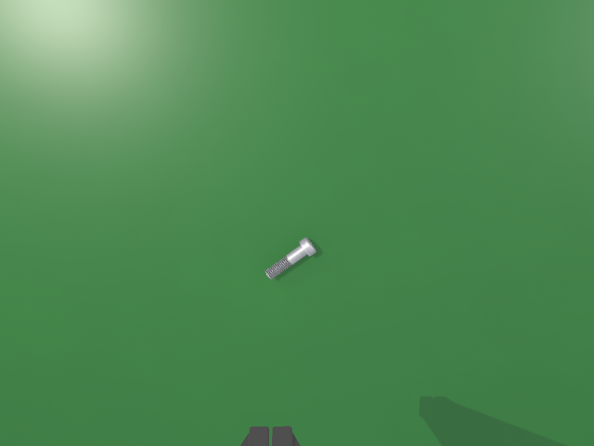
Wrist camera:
The bolt at (291,258) appears at a camera distance of 26 cm.
The spot at (57,254) appears at a camera distance of 26 cm.
The range from the camera to the spot at (22,207) is 26 cm.
The distance between the lens and the spot at (556,160) is 26 cm.
The picture puts the spot at (567,400) at a depth of 28 cm.
